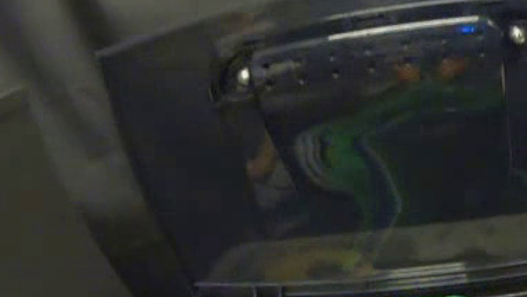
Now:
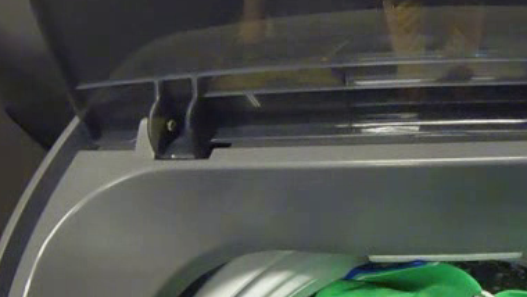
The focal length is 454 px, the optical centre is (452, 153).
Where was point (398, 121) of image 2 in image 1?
[404, 293]
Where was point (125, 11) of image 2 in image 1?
[219, 230]
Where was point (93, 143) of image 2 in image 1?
out of view
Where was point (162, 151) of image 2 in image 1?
out of view
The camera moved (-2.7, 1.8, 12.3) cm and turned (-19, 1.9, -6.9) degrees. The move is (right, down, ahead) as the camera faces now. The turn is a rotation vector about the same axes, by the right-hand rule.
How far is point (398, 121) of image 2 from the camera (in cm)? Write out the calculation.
Same point in image 1: (404, 293)
Lens distortion: too large to triangulate
Estimated depth: about 19.1 cm
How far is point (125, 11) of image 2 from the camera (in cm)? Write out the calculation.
Same point in image 1: (219, 230)
Lens distortion: too large to triangulate
Estimated depth: about 14.9 cm
